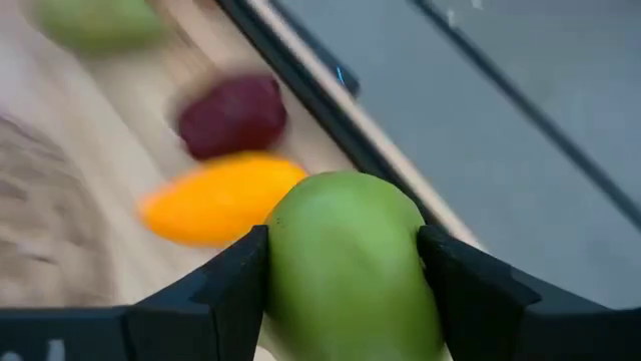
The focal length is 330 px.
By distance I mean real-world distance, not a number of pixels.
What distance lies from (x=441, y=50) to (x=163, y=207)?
1388mm

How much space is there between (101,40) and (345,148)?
0.216m

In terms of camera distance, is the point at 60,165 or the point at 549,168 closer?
the point at 60,165

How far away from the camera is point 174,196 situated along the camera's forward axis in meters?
0.211

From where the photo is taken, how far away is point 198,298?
6.1 cm

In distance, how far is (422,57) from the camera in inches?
51.75

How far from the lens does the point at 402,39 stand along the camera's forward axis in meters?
1.331

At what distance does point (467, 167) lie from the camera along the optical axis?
119.8 cm

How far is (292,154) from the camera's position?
10.73 inches

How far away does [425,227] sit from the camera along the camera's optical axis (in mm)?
106

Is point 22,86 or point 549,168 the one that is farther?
point 549,168

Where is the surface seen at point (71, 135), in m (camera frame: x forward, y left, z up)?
(0.262, 0.200, 0.037)

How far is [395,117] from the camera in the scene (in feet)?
4.037

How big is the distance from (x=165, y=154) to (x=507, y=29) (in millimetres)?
1588

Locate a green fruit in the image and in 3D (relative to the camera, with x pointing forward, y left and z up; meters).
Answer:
(345, 266), at (0.086, -0.007, -0.022)

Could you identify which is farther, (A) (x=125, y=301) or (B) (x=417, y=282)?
(A) (x=125, y=301)

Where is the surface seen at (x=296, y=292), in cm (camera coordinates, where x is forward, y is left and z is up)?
(8.6, 0.6, -2.9)

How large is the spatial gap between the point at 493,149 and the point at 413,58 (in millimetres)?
475
